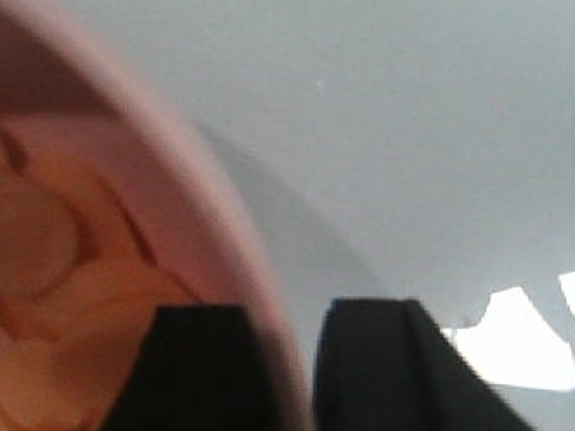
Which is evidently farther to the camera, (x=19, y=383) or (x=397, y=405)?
(x=19, y=383)

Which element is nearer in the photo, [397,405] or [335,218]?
[397,405]

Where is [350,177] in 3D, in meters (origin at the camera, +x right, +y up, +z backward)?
(0.011, 0.007, -0.146)

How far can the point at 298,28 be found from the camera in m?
0.14

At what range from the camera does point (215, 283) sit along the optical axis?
0.15 meters

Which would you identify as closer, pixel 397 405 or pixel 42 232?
pixel 397 405

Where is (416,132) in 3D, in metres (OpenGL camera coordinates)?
(0.022, 0.014, -0.143)

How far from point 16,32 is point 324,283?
0.07 metres

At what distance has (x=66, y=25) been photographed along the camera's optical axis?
0.464 feet

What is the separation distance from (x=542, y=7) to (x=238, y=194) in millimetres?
59

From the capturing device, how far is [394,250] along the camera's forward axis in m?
0.15

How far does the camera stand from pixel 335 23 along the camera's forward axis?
0.457ft

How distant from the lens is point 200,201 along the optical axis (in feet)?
0.47

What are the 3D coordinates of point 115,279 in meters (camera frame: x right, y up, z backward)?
(-0.029, -0.011, -0.147)

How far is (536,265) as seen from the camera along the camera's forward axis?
0.15m

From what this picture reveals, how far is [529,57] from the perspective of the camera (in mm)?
139

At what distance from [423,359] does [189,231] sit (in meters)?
0.06

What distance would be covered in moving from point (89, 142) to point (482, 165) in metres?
0.07

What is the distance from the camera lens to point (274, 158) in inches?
5.75

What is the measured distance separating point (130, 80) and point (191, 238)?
1.13 inches
